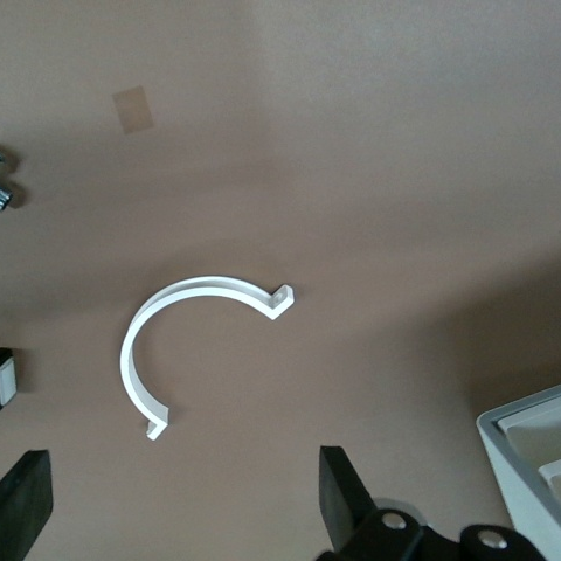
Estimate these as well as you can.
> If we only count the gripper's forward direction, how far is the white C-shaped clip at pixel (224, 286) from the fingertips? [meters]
0.234 m
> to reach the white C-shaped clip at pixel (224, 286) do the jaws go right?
yep
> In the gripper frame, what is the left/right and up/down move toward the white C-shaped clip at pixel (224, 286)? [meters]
0.017 m right and 0.041 m up
